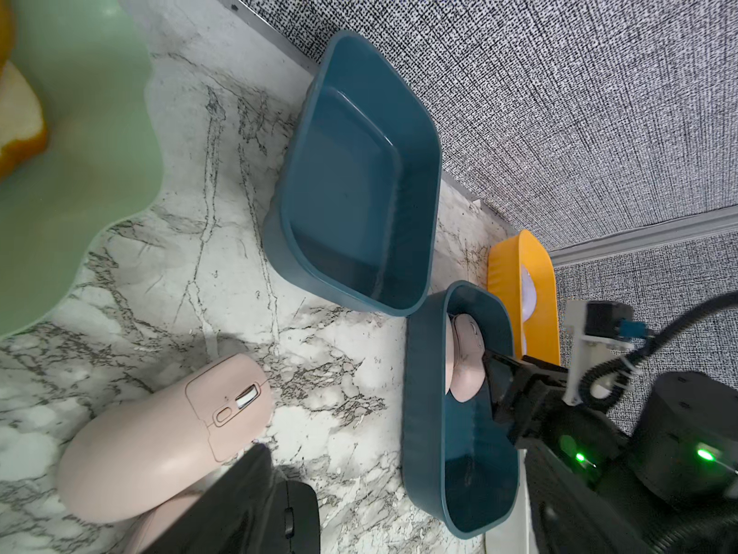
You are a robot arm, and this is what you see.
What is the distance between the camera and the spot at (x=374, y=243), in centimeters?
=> Close to 35.1 centimeters.
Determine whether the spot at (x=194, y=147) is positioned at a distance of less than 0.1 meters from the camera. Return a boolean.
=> false
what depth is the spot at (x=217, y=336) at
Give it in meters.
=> Looks like 0.233 meters.
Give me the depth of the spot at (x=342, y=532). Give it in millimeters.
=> 268 millimeters from the camera.
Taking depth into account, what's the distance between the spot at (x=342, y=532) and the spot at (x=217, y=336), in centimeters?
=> Just about 19.2 centimeters.
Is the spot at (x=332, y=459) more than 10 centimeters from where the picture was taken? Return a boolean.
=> true
